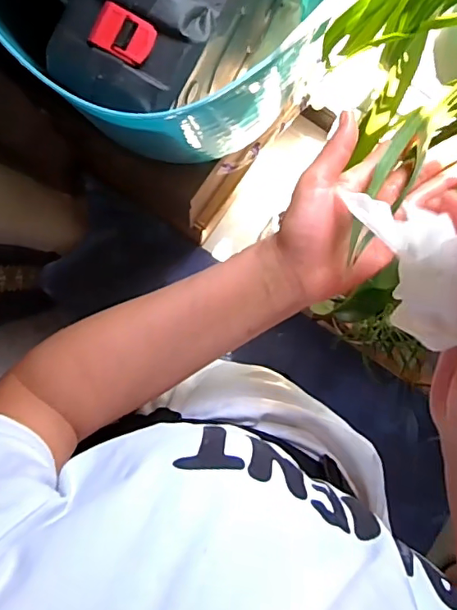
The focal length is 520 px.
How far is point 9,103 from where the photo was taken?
67.0 centimetres

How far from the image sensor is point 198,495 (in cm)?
24.5

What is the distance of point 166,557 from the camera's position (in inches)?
8.61

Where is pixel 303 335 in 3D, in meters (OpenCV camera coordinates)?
(0.191, 0.073, 1.340)

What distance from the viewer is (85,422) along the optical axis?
0.350 metres

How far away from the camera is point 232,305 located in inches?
13.65

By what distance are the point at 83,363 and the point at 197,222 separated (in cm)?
73.2

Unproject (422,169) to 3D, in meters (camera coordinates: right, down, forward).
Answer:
(0.139, -0.098, 0.363)

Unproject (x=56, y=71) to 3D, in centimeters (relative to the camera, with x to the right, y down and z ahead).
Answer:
(-15.2, -20.6, 43.4)

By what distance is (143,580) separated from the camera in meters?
0.209

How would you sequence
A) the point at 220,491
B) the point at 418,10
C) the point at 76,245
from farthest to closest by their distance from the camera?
the point at 76,245, the point at 418,10, the point at 220,491

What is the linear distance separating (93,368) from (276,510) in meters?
0.145

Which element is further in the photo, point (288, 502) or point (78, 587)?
point (288, 502)

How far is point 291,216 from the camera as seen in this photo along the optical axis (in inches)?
12.95

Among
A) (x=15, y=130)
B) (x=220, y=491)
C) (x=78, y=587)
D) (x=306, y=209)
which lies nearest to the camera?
(x=78, y=587)

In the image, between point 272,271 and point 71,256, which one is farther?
point 71,256

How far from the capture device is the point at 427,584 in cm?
27.9

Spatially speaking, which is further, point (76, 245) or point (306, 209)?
point (76, 245)

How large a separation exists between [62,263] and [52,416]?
39.45 inches

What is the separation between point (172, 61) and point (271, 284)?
0.225m

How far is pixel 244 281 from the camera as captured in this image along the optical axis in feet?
1.130

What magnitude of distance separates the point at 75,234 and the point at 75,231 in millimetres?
10
